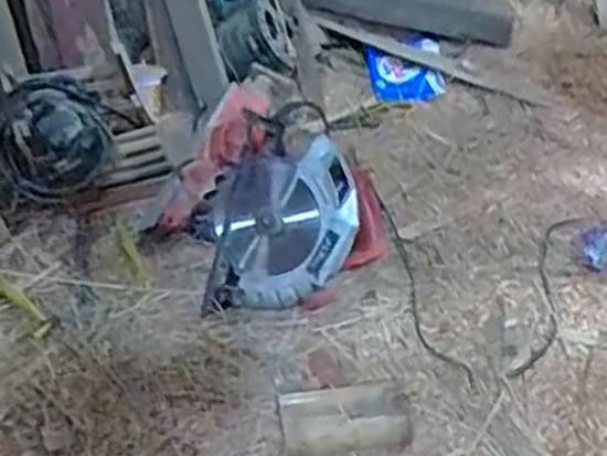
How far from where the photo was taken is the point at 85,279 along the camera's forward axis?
125.1cm

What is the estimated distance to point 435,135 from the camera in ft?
5.038

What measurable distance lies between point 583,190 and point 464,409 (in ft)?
1.809

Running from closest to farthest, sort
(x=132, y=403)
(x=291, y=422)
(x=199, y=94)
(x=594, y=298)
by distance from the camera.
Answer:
(x=291, y=422), (x=132, y=403), (x=594, y=298), (x=199, y=94)

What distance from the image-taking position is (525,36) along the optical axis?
5.830 feet

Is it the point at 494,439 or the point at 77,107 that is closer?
the point at 494,439

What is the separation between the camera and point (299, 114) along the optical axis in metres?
1.504

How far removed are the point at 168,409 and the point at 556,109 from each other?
949 millimetres

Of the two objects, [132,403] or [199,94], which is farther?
[199,94]

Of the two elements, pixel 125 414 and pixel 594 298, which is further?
pixel 594 298

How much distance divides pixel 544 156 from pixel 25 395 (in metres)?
0.948

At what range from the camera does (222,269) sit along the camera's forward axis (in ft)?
3.912

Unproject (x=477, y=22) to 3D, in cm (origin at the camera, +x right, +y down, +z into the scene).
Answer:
(37.0, -42.8, 179.4)

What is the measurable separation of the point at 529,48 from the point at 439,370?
88.8 cm

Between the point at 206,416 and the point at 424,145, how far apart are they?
662mm

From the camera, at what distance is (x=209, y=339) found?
1180 mm

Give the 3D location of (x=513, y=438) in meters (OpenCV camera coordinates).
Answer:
(0.272, 0.272, 1.037)

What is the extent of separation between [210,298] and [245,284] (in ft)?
0.193

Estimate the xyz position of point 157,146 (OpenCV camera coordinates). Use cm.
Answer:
(-21.9, -12.0, 134.8)

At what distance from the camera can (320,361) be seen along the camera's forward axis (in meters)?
1.127

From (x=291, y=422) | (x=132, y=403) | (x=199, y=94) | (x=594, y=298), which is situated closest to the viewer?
(x=291, y=422)

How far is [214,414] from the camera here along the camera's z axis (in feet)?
3.577

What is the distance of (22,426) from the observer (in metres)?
1.087
